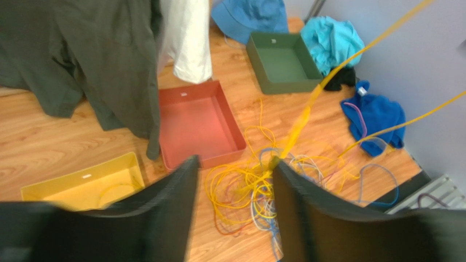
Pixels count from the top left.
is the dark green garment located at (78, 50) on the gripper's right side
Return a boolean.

False

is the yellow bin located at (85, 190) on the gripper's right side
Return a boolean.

False

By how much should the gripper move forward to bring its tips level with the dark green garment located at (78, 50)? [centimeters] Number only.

29.8

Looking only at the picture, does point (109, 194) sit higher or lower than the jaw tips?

Lower

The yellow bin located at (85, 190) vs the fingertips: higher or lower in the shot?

Lower

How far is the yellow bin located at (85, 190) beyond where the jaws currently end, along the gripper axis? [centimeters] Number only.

12.7

